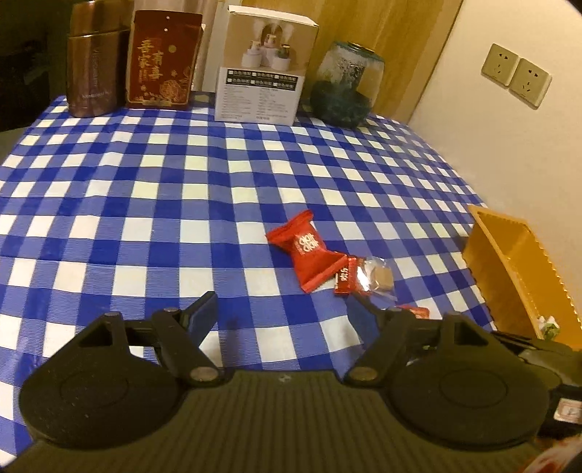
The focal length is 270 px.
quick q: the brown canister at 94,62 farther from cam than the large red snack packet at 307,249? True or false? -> True.
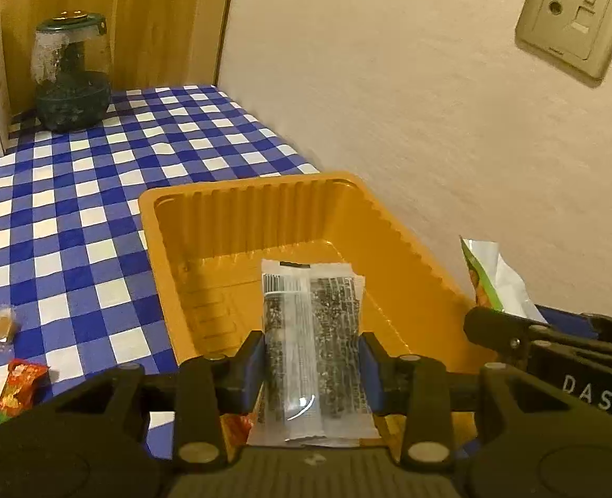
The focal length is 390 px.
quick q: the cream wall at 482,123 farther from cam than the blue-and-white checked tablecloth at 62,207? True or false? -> False.
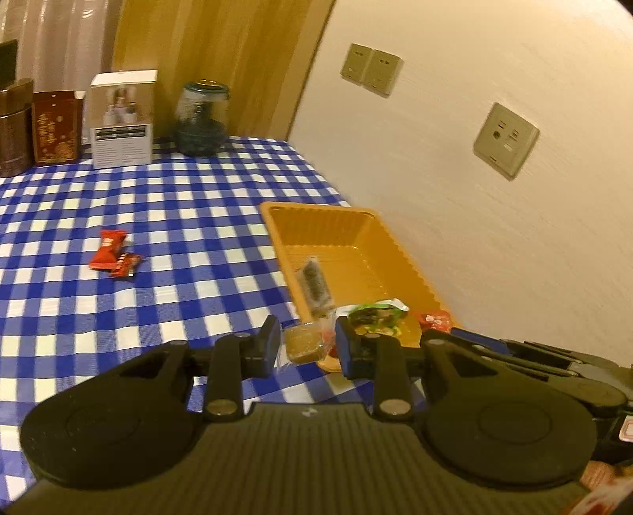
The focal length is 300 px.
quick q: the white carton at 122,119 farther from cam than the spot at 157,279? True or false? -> True.
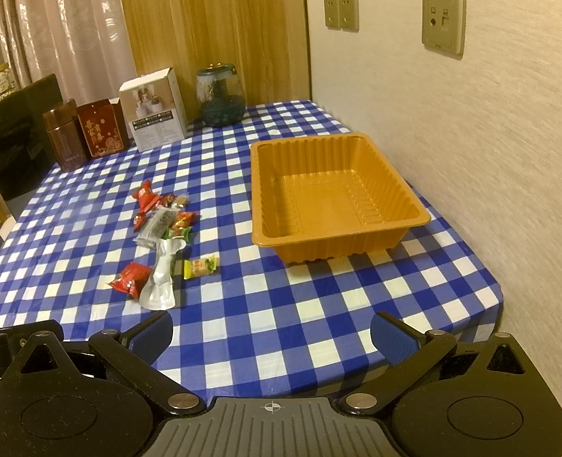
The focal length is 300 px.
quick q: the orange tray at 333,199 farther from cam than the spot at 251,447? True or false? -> True.
